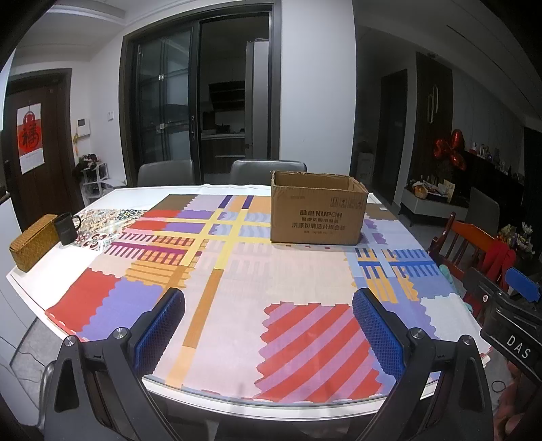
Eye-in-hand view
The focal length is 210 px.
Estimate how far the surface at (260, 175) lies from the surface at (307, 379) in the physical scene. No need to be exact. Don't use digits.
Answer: Eighty-eight centimetres
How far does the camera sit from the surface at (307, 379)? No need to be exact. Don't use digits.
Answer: Twenty-three centimetres
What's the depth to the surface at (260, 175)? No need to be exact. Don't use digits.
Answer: Ninety-seven centimetres
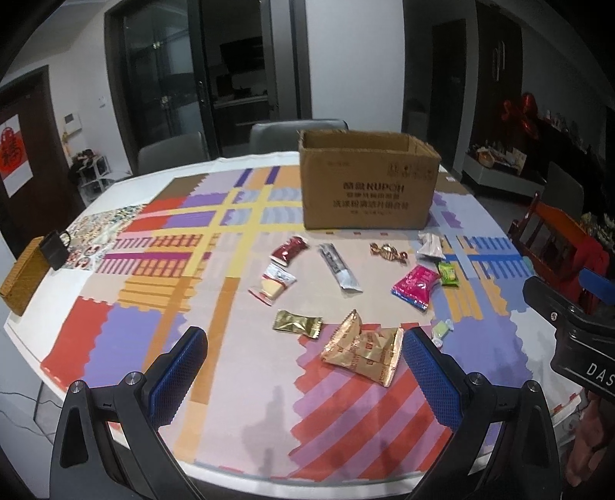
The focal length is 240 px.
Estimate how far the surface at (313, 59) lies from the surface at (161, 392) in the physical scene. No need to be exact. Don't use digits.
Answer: One hundred fifty-nine centimetres
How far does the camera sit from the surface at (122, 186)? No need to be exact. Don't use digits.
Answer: Seventy-nine centimetres
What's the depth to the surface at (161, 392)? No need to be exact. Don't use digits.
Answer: Six centimetres
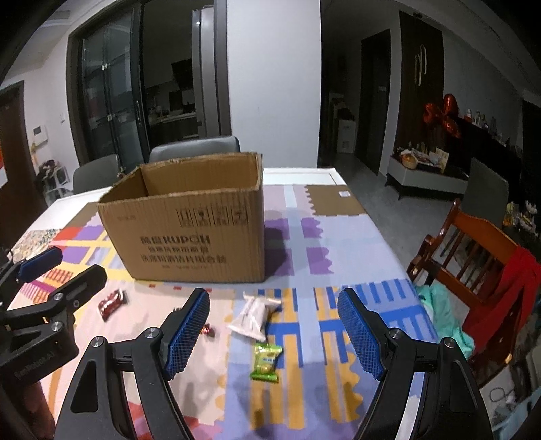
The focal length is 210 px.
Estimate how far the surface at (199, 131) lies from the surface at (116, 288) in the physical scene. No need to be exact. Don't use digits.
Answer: One hundred fifty-five centimetres
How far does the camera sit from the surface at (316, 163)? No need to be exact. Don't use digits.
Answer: One hundred forty-two centimetres
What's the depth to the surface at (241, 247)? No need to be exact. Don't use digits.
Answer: Twenty-five centimetres
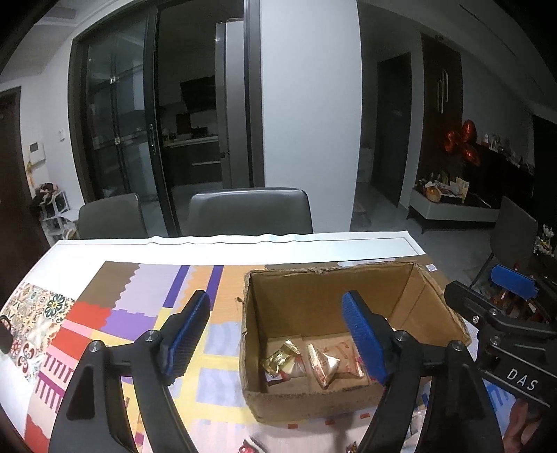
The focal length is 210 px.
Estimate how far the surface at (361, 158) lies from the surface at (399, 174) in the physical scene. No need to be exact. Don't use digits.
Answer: Eighty-six centimetres
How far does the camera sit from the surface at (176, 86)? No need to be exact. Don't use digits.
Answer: Two hundred forty-nine centimetres
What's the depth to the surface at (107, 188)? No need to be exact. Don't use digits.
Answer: One hundred thirty-six centimetres
